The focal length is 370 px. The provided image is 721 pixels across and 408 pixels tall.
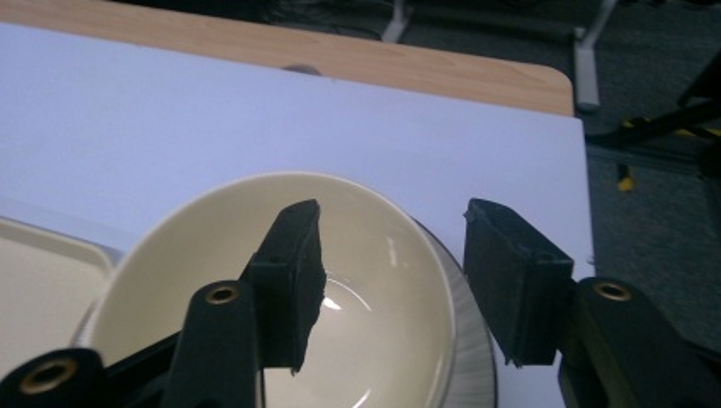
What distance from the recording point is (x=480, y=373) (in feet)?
0.505

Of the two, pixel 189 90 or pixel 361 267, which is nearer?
pixel 361 267

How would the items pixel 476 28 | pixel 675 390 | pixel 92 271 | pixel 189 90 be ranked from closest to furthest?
pixel 675 390 < pixel 92 271 < pixel 189 90 < pixel 476 28

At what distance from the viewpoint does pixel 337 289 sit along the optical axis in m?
0.195

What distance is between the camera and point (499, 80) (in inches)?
13.17

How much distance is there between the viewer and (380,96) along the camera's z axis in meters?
0.298

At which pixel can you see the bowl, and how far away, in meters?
[366, 339], 0.180 meters

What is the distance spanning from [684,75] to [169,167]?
4.886 feet

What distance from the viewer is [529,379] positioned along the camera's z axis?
180mm

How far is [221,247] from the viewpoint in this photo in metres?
0.178

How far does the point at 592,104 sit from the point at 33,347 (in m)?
1.227

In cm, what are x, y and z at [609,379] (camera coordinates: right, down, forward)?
(3.7, 2.6, 5.4)

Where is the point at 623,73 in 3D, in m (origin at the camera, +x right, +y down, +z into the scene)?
(0.826, -0.411, 1.144)

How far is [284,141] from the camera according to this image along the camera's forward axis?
10.65 inches

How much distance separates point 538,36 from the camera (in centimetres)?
125.6

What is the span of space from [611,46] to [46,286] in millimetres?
1564

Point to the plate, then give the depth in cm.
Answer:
(471, 357), 15.8 cm

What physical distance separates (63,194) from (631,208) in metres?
1.059

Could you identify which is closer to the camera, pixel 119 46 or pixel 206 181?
pixel 206 181
